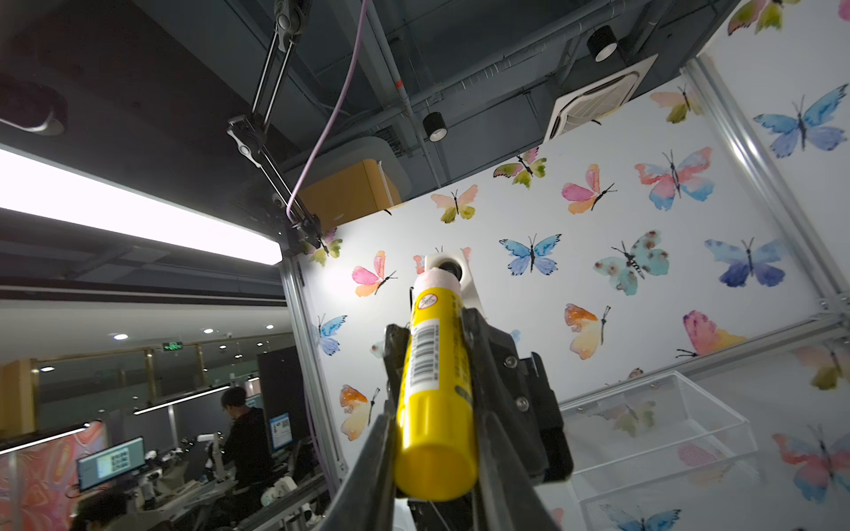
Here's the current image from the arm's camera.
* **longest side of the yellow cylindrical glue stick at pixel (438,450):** 9.0 cm
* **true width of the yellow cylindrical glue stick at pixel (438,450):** 2.2 cm
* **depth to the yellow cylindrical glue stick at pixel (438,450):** 7.5 cm
